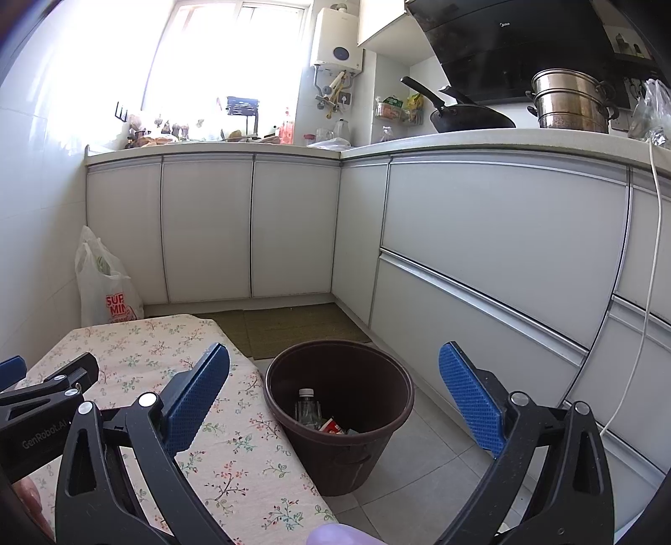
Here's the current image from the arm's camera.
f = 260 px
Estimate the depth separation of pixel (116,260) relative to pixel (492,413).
73 centimeters
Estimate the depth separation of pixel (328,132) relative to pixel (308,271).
22 centimeters
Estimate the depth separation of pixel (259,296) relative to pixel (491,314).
71 centimeters
